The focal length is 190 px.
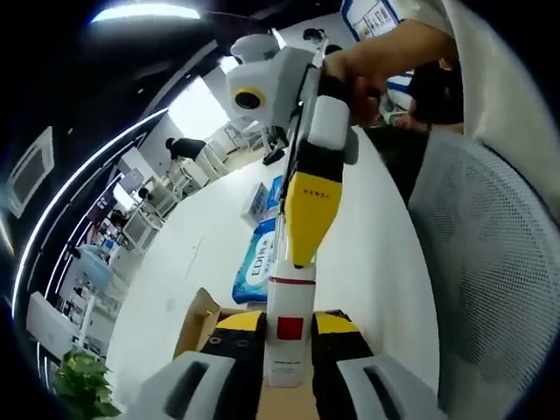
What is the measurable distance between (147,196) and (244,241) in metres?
2.922

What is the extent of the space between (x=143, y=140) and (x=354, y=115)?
6.538m

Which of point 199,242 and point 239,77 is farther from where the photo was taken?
point 199,242

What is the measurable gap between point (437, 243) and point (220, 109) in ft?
16.024

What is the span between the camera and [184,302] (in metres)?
0.394

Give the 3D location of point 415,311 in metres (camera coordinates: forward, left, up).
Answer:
(0.178, -0.161, -0.106)

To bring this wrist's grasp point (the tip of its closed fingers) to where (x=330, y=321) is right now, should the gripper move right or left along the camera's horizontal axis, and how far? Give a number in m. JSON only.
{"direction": "right", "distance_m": 0.026}

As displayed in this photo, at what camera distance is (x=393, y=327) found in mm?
180

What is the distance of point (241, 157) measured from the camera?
3729 mm

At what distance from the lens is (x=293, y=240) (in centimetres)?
9.2

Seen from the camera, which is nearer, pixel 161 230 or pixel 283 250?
pixel 283 250

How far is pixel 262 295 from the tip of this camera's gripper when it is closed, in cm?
14.3

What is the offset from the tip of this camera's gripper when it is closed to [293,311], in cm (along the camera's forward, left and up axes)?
(-2.4, -0.5, 0.2)

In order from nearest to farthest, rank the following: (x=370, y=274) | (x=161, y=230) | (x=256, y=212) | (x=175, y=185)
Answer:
1. (x=370, y=274)
2. (x=256, y=212)
3. (x=161, y=230)
4. (x=175, y=185)

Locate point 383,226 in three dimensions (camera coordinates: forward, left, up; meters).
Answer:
(0.286, -0.162, 0.003)

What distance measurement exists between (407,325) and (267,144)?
226.0cm

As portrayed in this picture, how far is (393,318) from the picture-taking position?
187 millimetres

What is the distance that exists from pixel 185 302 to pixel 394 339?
17.93 inches

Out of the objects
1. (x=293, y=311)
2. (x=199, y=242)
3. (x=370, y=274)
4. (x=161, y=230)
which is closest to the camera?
(x=293, y=311)

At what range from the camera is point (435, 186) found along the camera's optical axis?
20.7 centimetres

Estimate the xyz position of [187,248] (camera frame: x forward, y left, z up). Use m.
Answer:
(0.572, 0.351, -0.072)

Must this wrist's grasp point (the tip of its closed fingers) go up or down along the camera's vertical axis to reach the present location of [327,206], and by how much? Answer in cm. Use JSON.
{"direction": "up", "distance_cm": 6.1}

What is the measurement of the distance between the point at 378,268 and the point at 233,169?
3.647 metres

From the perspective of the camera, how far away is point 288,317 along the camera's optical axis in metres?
0.099

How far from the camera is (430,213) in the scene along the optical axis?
229 mm

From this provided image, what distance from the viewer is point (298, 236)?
0.092m

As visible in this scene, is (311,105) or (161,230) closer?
(311,105)
